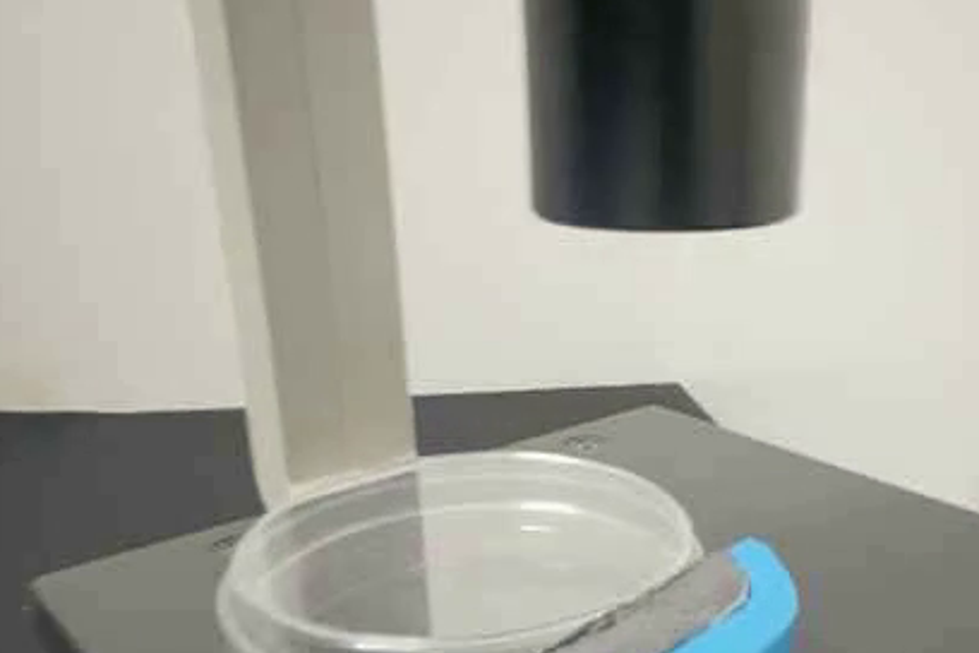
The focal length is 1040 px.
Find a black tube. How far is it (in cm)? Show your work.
Pixel: (670, 51)
Endpoints: (526, 56), (805, 56)
Size in pixels = 805 − 526 = 279 px
True size ≈ 4.2 cm
Depth = focal length × true size / size in pixels = 1040 × 4.2 / 279 = 15.7 cm
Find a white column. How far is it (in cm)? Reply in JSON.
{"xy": [298, 166], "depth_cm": 26.0}
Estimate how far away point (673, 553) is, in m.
0.197
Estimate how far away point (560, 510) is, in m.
0.225
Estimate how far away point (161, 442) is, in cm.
82.1
